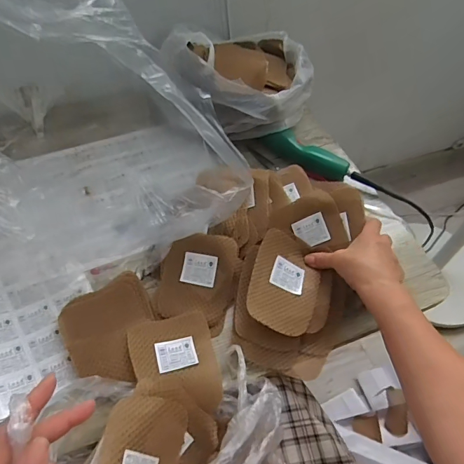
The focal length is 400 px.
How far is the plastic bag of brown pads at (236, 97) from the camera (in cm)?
68.8
